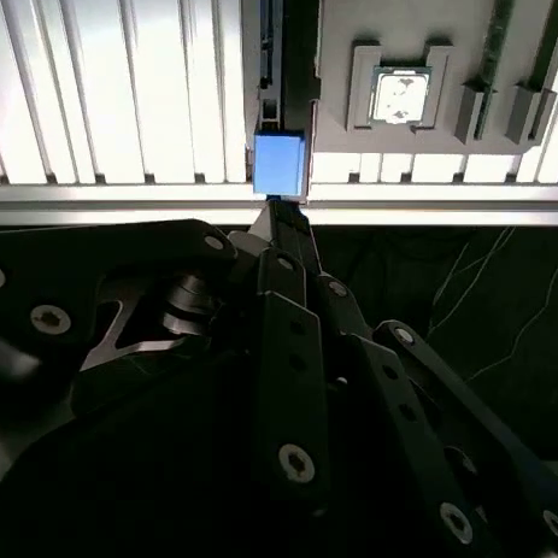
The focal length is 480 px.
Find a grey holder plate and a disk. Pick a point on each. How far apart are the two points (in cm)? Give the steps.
Grey holder plate: at (406, 16), depth ≈ 30.0 cm
Disk: at (280, 164), depth ≈ 19.9 cm
Offset in the image plane ≈ 14.5 cm
Depth offset = 30.0 - 19.9 = 10.1 cm
Total distance = √(offset in the image plane² + depth offset²) = √(14.5² + 10.1²) = 17.7 cm
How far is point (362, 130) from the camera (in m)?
0.328
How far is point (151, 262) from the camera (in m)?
0.099
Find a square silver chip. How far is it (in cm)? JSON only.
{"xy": [401, 98], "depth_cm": 31.5}
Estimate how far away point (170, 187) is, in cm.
37.8
